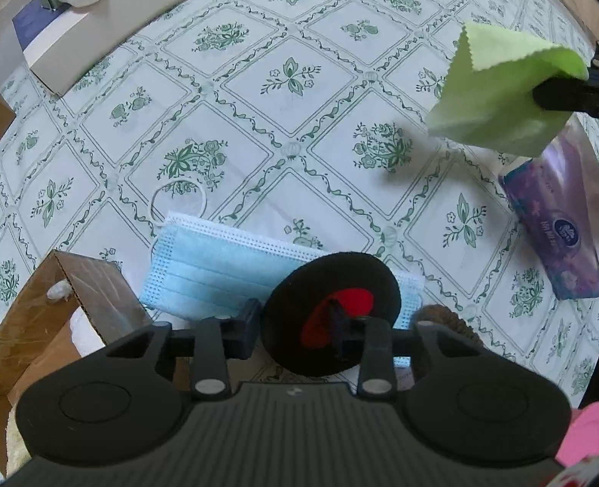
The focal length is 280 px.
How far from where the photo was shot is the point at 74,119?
0.575 feet

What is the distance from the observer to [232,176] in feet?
0.584

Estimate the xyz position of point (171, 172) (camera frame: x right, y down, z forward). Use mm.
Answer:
(-87, -48, 175)

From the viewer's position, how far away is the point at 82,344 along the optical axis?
0.390 ft

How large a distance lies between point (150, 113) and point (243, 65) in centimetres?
8.3

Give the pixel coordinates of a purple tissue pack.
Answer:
(557, 231)

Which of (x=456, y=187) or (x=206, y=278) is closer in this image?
(x=206, y=278)

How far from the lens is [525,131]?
10.8 cm

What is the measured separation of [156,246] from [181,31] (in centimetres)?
20.7

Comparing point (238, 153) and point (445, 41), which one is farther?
point (445, 41)

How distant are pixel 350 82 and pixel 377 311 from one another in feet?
0.563

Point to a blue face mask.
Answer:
(210,269)

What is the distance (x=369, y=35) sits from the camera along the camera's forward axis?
0.683 ft

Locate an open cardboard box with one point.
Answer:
(84, 284)

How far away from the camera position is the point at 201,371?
0.065 m

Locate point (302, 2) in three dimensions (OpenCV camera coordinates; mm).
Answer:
(4, -240, 209)

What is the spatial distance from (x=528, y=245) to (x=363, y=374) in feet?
0.737

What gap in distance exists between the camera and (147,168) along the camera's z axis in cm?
17.4

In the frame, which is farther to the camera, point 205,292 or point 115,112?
point 115,112

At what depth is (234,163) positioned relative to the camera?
17.9 cm
